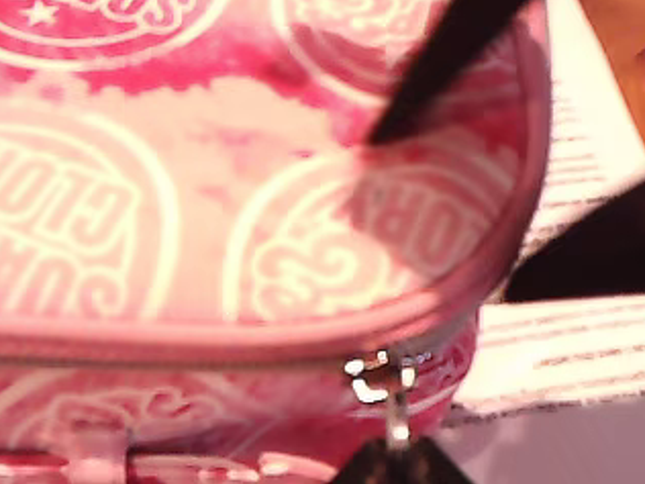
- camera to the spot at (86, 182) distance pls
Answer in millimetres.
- 143 mm
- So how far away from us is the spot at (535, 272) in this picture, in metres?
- 0.148 m
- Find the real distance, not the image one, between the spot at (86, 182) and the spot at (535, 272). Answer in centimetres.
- 7.2 cm
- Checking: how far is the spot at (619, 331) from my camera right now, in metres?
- 0.252 m
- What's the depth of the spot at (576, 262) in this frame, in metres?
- 0.142 m
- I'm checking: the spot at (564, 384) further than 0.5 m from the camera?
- no
